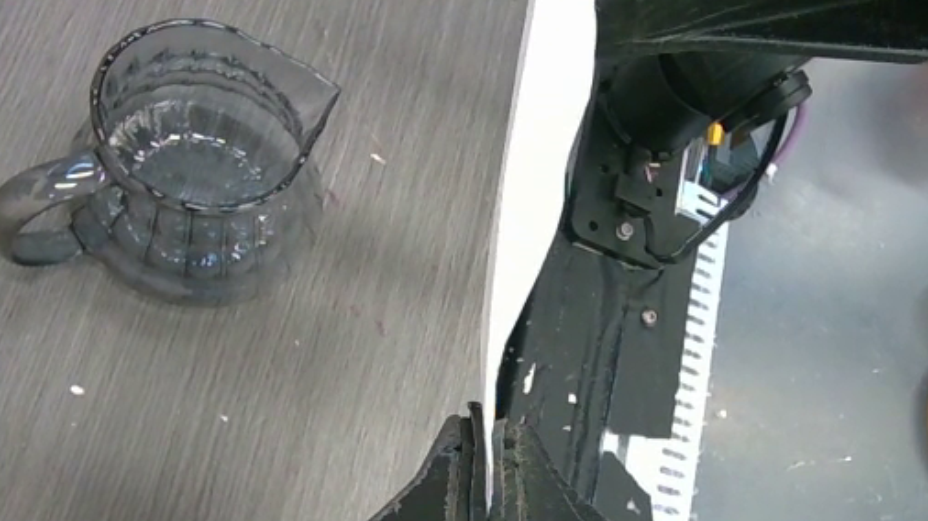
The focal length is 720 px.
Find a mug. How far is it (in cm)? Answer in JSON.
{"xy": [220, 136], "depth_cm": 34.9}
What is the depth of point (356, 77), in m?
0.393
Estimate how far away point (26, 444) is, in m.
0.300
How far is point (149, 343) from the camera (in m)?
0.326
